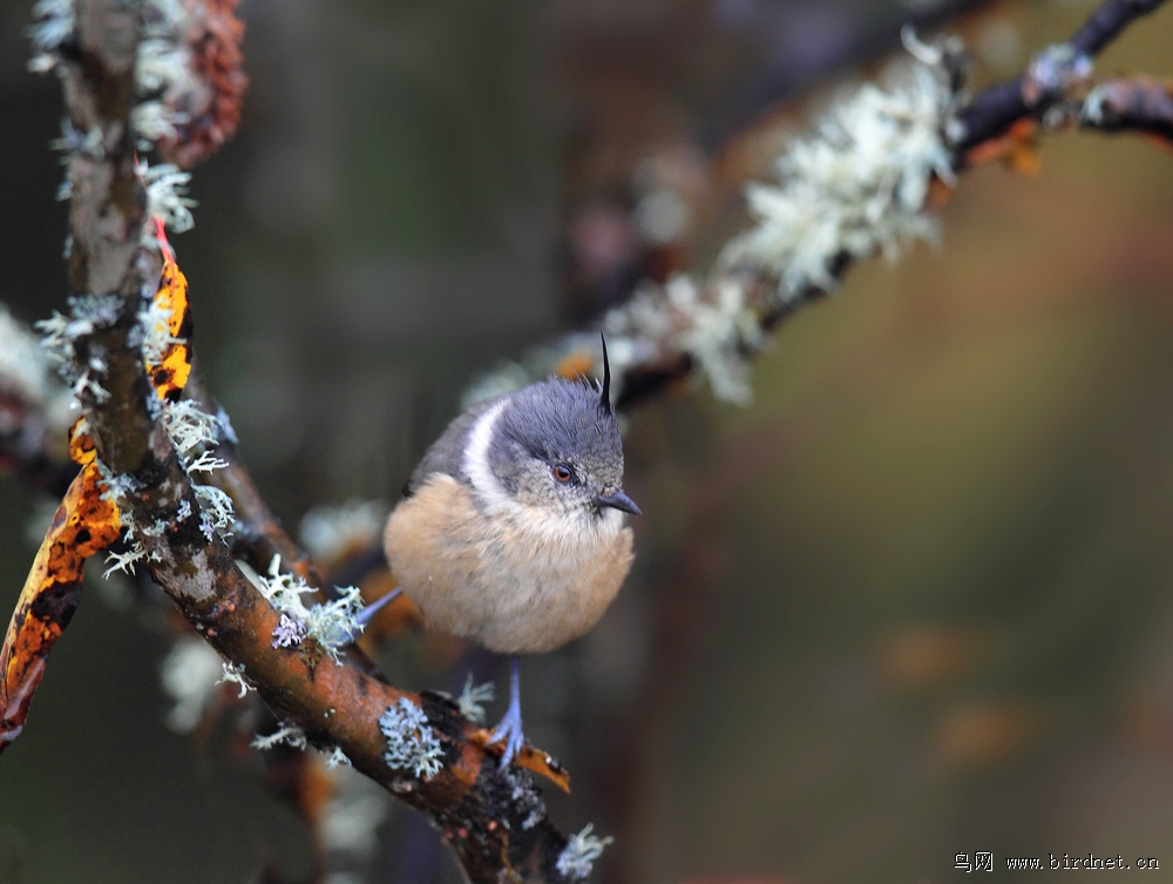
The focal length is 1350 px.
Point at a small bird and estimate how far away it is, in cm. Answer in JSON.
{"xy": [517, 524], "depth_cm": 23.9}
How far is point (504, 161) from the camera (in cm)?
32.2
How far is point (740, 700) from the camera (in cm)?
33.0
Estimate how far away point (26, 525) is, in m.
0.295
